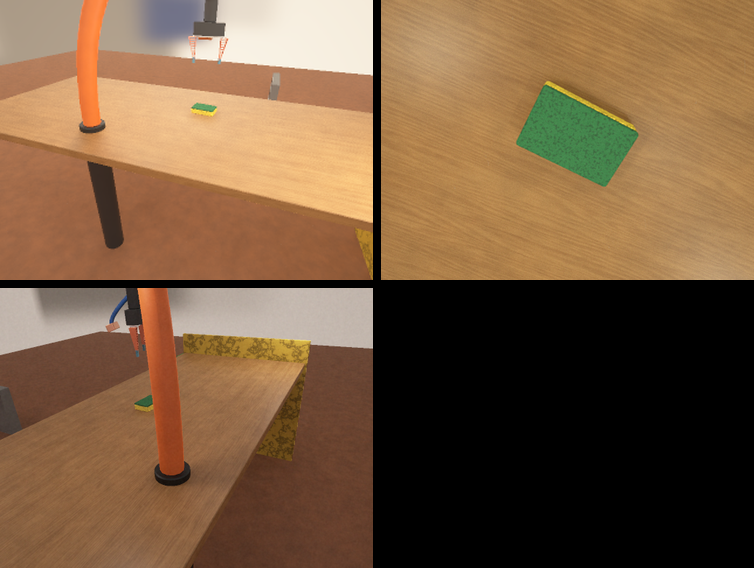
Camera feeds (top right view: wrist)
Q: How far is pixel <431, 115> to pixel <496, 87>?
Options: 2 cm | 4 cm | 7 cm
A: 7 cm
Q: Please tell me the depth of the sponge at <576, 134> as seen from the camera.
Options: 27 cm | 19 cm | 38 cm | 14 cm
A: 27 cm
Q: If I'm looking through this camera, how far away is pixel <589, 62>?
Options: 8 cm | 15 cm | 27 cm
A: 27 cm
